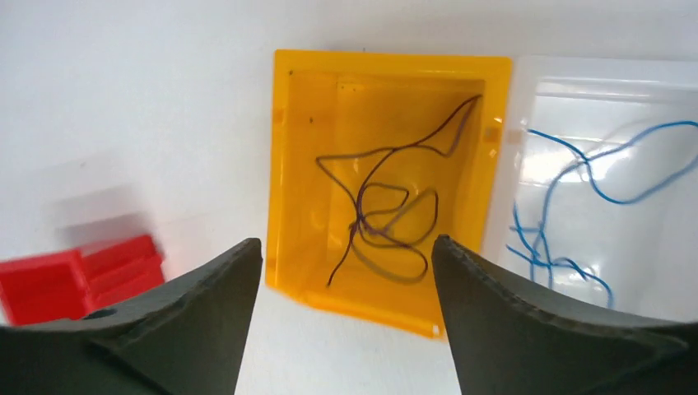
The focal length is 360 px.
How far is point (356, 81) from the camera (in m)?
0.256
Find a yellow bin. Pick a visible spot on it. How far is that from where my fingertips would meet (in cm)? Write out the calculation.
Where the fingertips would meet: at (344, 237), depth ~ 14.9 cm
Yellow bin: at (388, 58), depth ~ 17.7 cm
Forward = object depth - fingertip depth = 17.7 - 14.9 = 2.8 cm
Right of the fingertips ~ 2.1 cm
Down from the fingertips ~ -8.6 cm
Total distance = sqrt(forward**2 + right**2 + down**2) = sqrt(2.8**2 + 2.1**2 + (-8.6)**2) = 9.3 cm
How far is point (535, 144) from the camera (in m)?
0.232
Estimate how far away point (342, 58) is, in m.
0.183
